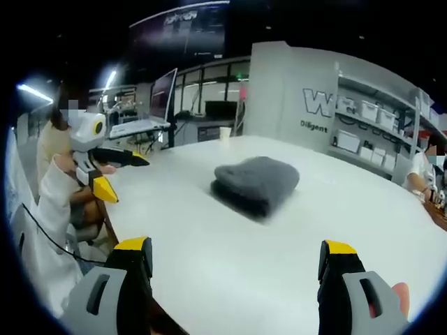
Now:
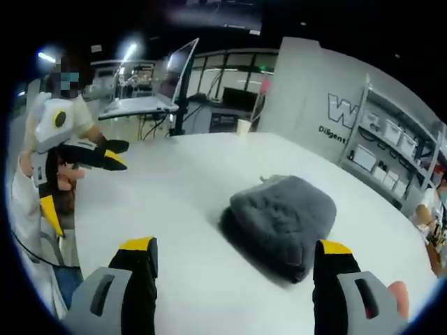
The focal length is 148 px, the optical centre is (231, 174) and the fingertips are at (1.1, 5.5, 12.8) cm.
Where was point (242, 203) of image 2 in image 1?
[221, 171]
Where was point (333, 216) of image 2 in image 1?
[295, 176]
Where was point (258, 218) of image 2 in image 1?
[234, 178]
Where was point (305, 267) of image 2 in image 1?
[268, 201]
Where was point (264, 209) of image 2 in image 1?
[239, 174]
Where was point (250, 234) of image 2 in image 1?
[230, 188]
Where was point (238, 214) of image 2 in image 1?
[220, 179]
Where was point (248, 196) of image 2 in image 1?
[226, 168]
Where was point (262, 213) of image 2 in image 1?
[238, 176]
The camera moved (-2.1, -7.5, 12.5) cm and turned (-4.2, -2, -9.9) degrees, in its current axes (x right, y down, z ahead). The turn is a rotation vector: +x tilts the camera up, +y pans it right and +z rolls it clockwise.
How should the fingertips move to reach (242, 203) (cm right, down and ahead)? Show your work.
Match in image 1: (221, 171)
Lens distortion: small
With the camera's turn undone = (221, 171) rotated by (4.2, 2, 9.9) degrees = (228, 159)
Disparity in y = 159 - 203 = -44 px
Pixels from centre = 159 - 174 = -15 px
Depth = (focal length · move down - pixels from centre · move ahead) / disparity = (148 · (-7.5) - (-15) · 12.5) / (-44) = (-1110 - (-187.5)) / (-44) = -922.5 / (-44) = 21.0 cm
Right of the camera = (x - centre x) · depth / focal length = (242 - 231) · 21.0 / 148 = 1.6 cm
Down from the camera = (y - centre y) · depth / focal length = (203 - 174) · 21.0 / 148 = 4.1 cm
Offset = (right, down, depth) - fingertips = (1.6, 4.1, 21.0) - (1.1, 5.5, 12.8) = (0.5, -1.4, 8.2) cm
If I closed now, would that point be between the fingertips? no
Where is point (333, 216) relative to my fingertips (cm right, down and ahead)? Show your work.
Match in image 1: (295, 176)
Lens distortion: too large to triangulate
Depth ≈ 23.0 cm
Right of the camera ≈ 19.9 cm
Down from the camera ≈ 8.1 cm
Offset = (right, down, depth) - fingertips = (19.9, 8.1, 23.0) - (1.1, 5.5, 12.8) = (18.8, 2.6, 10.2) cm
If I closed now, would that point be between the fingertips? no
